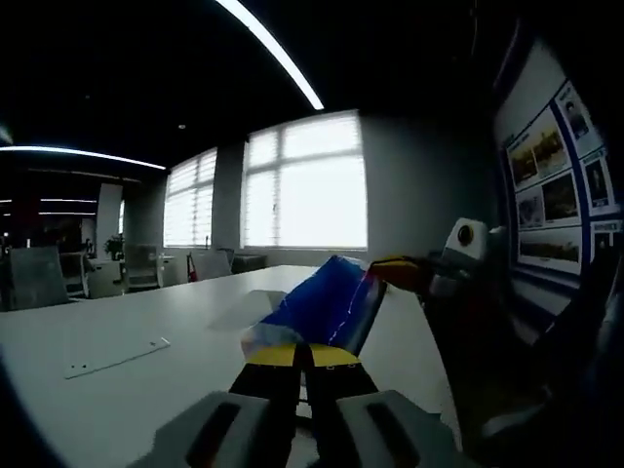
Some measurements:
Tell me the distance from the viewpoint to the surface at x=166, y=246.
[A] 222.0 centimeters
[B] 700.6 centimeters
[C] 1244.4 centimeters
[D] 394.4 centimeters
D
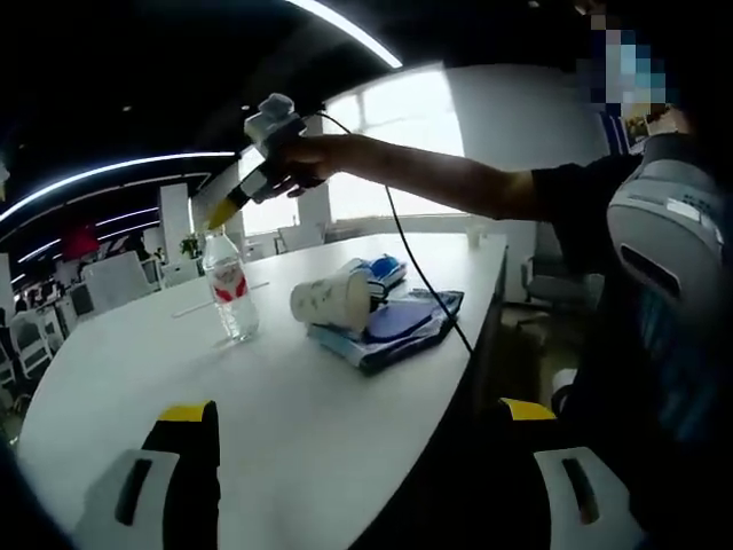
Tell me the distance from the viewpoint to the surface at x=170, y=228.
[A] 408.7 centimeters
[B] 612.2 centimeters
A
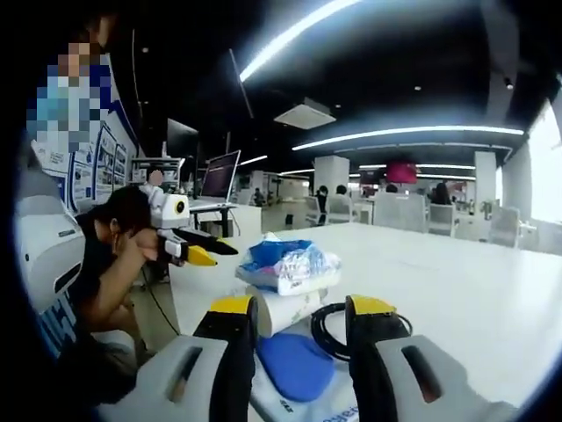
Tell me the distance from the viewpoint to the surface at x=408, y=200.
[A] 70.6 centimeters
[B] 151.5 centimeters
B
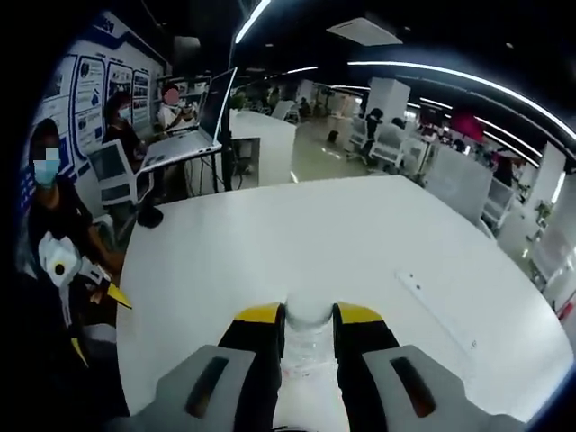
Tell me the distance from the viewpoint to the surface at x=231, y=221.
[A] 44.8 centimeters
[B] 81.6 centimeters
A
